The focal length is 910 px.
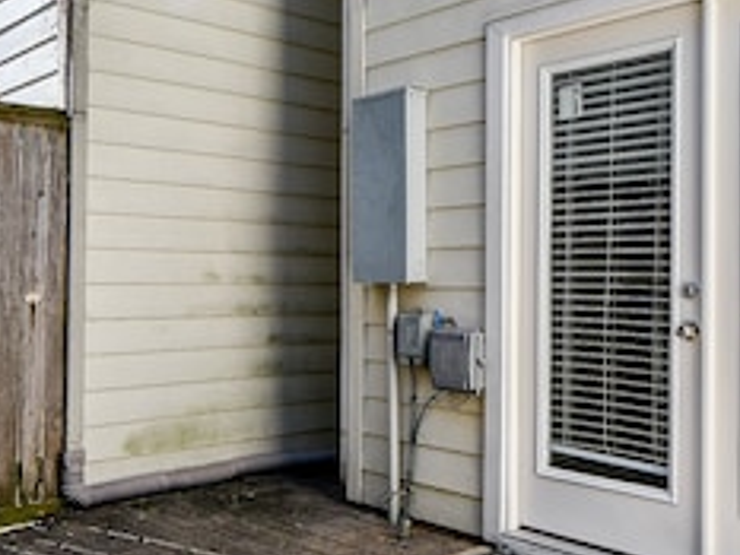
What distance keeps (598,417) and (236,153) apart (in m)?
2.55

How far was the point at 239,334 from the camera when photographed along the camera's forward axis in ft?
16.4

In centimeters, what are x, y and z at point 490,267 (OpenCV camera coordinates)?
(48, -4, 368)

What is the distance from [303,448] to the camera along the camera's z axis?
5289 millimetres

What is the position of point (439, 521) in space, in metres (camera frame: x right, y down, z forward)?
(0.29, 1.05, 3.92)

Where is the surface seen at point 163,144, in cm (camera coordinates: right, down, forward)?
(-108, -70, 467)

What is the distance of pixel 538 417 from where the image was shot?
3.59 meters

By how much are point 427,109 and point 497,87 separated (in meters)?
0.41

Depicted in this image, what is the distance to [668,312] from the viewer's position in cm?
317

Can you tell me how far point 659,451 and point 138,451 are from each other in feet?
8.37

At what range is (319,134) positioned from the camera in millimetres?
5416

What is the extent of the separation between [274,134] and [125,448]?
6.35ft

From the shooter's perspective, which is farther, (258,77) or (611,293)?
(258,77)

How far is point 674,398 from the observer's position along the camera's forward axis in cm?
313

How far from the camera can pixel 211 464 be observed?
15.8 ft

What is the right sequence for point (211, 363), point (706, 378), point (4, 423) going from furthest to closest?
point (211, 363)
point (4, 423)
point (706, 378)

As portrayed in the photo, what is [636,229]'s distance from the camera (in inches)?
129

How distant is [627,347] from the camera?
331 centimetres

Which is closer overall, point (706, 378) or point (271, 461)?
point (706, 378)

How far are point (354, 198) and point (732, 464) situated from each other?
195 cm

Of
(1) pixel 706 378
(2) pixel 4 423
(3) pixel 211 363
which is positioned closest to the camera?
(1) pixel 706 378

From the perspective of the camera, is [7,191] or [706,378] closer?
[706,378]

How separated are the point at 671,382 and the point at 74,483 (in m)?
2.75
